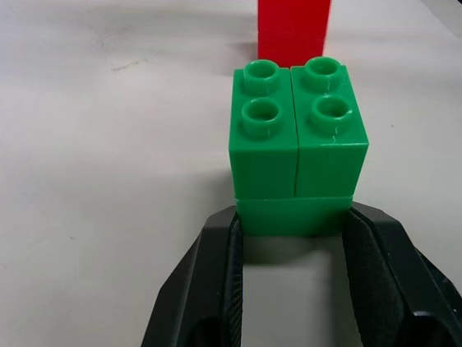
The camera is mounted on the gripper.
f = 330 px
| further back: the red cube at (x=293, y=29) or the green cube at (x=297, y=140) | the red cube |
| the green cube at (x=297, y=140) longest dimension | 0.048 metres |
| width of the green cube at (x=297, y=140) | 0.032 metres |
